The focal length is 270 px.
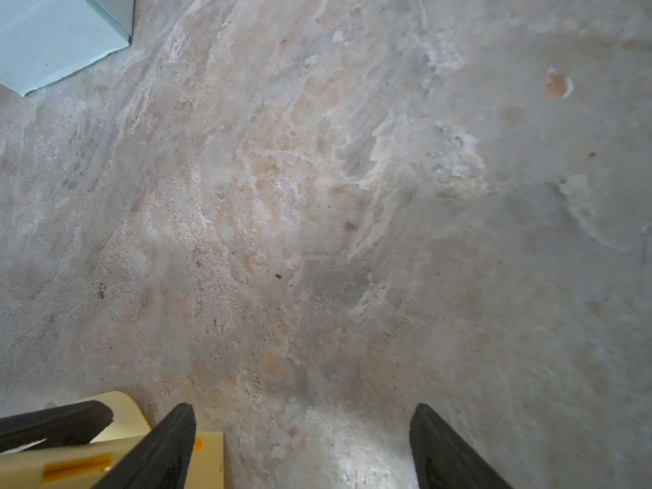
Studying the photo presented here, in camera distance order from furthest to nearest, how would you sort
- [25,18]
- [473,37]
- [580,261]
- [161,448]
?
[25,18], [473,37], [580,261], [161,448]

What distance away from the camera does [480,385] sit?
0.351 feet

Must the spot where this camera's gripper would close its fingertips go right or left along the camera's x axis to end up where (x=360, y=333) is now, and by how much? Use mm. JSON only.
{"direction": "right", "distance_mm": 26}

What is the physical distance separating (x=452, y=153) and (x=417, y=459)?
0.107m

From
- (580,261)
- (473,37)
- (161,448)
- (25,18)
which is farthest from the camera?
(25,18)

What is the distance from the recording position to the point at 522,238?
0.363ft

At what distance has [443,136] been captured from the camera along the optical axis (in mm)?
124

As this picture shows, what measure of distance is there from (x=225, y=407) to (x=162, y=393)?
0.046 m

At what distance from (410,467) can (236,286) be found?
0.358 feet

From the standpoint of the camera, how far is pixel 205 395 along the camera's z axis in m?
0.141

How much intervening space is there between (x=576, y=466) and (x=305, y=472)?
100mm

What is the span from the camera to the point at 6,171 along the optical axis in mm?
236

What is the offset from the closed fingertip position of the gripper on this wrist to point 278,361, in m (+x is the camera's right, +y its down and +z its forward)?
(-0.013, -0.002, 0.041)

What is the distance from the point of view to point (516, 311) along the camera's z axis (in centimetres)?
10.8

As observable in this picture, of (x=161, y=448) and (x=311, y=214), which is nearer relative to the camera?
(x=161, y=448)

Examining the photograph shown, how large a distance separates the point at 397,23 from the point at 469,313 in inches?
4.89

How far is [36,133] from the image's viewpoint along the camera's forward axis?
0.225 metres

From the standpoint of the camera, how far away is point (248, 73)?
0.525 feet

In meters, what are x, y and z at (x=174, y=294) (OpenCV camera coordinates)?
(-0.093, 0.029, 0.156)

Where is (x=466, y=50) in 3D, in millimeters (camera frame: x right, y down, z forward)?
(57, -74, 126)

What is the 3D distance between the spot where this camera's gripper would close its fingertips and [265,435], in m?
0.053

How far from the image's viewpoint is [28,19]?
0.569 feet

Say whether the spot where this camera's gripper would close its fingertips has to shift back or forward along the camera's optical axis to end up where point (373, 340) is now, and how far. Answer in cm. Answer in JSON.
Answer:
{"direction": "forward", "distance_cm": 3.0}

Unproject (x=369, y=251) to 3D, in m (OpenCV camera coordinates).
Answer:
(0.019, 0.004, 0.126)

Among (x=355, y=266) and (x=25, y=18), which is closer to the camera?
(x=355, y=266)

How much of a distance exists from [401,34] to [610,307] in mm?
128

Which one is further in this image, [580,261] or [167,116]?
[167,116]
